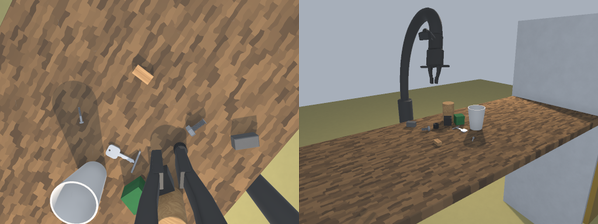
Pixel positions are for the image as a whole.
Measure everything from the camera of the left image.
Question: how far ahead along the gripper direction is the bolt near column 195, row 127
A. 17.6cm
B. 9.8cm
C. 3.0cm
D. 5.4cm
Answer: A.

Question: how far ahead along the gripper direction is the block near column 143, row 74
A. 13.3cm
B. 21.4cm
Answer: B.

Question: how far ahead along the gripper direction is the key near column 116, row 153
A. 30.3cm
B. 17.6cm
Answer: B.

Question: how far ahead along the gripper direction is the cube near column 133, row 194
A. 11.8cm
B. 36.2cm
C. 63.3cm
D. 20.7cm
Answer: A.

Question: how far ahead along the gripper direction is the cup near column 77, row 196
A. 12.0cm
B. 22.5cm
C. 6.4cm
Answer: A.

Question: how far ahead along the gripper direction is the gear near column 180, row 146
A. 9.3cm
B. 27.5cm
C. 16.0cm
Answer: C.

